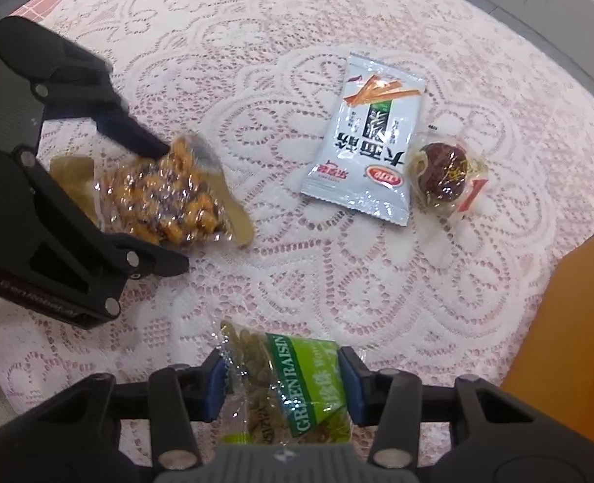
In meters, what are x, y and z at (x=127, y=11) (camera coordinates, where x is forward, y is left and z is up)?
(0.300, 0.174, 0.244)

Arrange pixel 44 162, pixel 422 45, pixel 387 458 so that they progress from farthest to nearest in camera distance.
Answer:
1. pixel 422 45
2. pixel 44 162
3. pixel 387 458

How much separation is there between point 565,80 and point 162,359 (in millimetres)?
466

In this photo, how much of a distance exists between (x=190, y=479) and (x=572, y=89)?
462 mm

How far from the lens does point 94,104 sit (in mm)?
157

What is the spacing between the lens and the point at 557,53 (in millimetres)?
1057

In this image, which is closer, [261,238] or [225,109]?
[261,238]

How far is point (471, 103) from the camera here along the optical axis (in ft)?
0.868

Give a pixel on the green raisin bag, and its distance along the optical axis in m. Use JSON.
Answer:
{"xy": [292, 387], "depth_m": 0.117}

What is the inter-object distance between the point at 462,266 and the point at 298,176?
114 millimetres

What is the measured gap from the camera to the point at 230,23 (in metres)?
0.289

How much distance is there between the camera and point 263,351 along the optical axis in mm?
129

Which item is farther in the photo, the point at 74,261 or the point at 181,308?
the point at 181,308

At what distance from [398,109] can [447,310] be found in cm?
13.8

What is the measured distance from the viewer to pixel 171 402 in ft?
0.251

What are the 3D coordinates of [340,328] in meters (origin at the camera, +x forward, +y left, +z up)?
(0.189, -0.023, -0.045)

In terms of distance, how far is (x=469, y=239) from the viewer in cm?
21.4

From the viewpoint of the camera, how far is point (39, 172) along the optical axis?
0.367 ft
